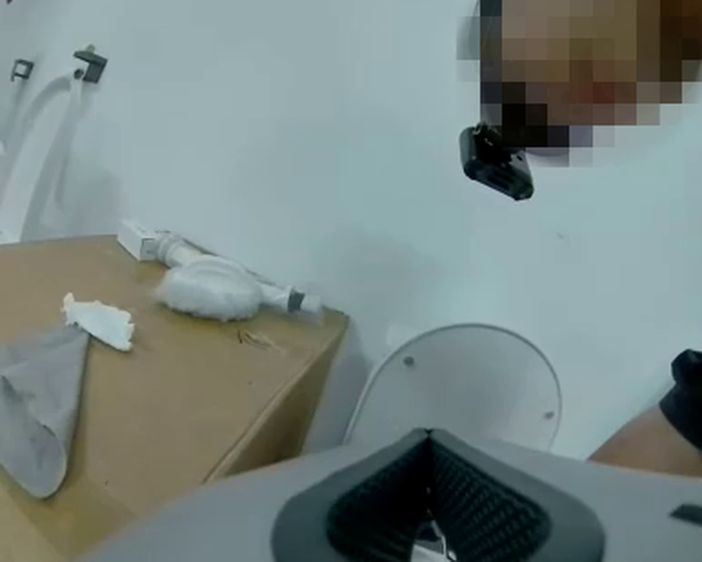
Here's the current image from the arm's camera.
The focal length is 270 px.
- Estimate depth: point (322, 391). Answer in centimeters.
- roughly 68.5cm
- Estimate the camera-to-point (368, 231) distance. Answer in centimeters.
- roughly 61.4cm
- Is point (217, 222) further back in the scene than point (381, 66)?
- yes
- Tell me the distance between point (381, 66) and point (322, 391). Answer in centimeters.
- roughly 80.7cm
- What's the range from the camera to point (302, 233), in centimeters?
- roughly 64.9cm
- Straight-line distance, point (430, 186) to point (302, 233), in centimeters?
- roughly 30.7cm
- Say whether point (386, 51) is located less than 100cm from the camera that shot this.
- yes
